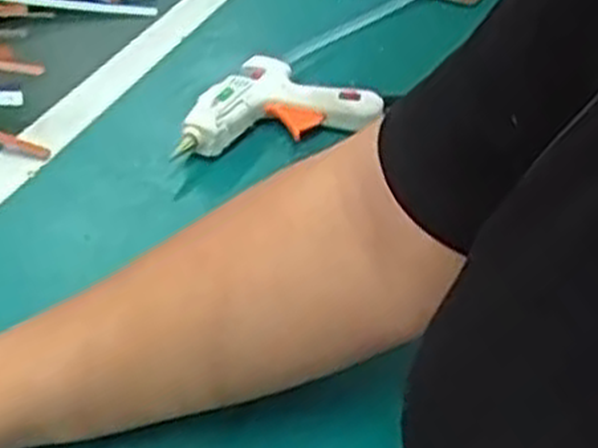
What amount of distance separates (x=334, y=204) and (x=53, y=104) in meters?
0.356

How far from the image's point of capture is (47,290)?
1.826ft

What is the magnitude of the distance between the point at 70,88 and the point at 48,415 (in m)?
0.357

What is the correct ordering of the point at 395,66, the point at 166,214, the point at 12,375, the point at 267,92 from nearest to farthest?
1. the point at 12,375
2. the point at 166,214
3. the point at 267,92
4. the point at 395,66

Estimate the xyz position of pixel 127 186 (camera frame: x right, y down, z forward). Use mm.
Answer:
(-112, -25, 614)

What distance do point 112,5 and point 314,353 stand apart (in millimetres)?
496

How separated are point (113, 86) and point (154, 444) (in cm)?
35.9

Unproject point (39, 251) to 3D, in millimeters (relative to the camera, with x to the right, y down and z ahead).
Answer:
(-157, 16, 566)

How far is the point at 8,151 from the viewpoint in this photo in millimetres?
635

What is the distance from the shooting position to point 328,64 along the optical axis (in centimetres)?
73.8

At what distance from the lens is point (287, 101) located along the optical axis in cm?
66.5

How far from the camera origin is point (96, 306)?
1.369ft

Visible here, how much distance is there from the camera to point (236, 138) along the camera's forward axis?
2.115ft

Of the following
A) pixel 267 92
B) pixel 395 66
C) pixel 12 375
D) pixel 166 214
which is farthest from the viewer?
pixel 395 66

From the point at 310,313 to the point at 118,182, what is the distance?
0.251 meters

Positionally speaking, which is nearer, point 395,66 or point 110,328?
point 110,328

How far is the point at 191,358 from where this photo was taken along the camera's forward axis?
415mm

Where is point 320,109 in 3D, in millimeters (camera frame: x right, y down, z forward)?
(15, -81, 667)

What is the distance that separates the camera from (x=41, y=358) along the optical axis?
1.333 ft

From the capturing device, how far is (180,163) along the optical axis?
62.7cm

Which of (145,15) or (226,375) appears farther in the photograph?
(145,15)

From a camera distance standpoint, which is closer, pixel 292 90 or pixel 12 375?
pixel 12 375

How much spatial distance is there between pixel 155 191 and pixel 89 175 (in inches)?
1.96
